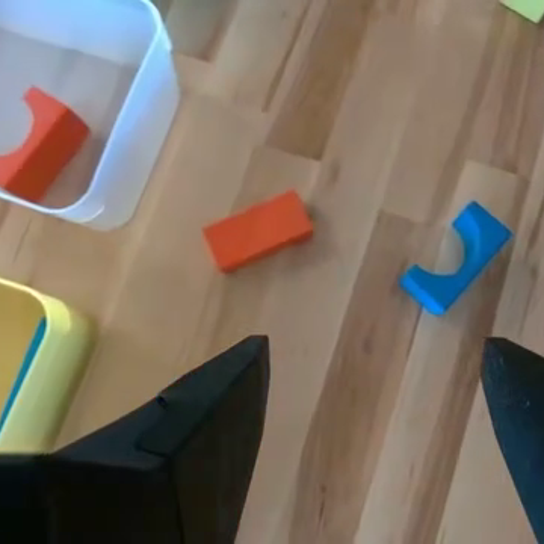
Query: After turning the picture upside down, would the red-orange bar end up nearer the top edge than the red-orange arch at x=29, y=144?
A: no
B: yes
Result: B
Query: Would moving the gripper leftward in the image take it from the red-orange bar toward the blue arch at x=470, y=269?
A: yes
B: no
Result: B
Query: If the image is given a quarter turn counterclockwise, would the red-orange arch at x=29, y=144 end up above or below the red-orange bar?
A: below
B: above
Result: A
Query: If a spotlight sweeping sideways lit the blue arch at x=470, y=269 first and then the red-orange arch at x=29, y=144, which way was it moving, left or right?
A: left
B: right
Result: A
